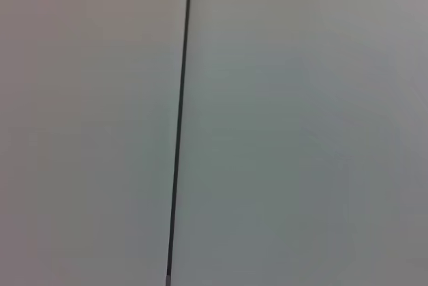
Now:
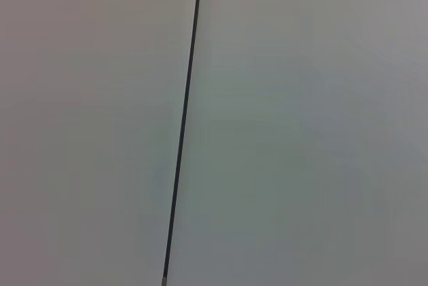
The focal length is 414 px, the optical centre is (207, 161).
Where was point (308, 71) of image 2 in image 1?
[304, 48]
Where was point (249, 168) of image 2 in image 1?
[247, 156]
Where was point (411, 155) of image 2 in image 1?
[416, 131]
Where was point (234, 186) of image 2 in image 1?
[233, 175]
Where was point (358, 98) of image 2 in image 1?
[359, 74]
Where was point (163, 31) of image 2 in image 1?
[147, 13]
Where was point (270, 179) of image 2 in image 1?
[271, 165]
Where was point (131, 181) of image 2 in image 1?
[123, 178]
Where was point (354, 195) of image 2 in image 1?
[359, 177]
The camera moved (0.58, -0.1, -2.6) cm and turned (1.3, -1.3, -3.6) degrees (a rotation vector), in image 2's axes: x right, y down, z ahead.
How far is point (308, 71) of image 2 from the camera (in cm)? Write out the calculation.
In image 1: (304, 48)
Lens distortion: small
Without the rotation = (304, 48) rotated by (-1.3, 1.3, 3.6) degrees = (320, 64)
Parallax in x = 320 − 308 = 12 px
Pixels from centre = 320 − 207 = 113 px
Depth = (focal length × move right − pixels from centre × move ahead) / parallax = (414 × 0.58 − 113 × (-2.6)) / 12 = (240.12 − (-293.8)) / 12 = 533.92 / 12 = 44.5 cm
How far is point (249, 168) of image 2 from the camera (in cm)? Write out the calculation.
In image 1: (247, 156)
Lens distortion: small
Without the rotation = (247, 156) rotated by (-1.3, 1.3, 3.6) degrees = (256, 168)
Parallax in x = 256 − 249 = 7 px, too small to triangulate
Depth ≈ 43.3 cm
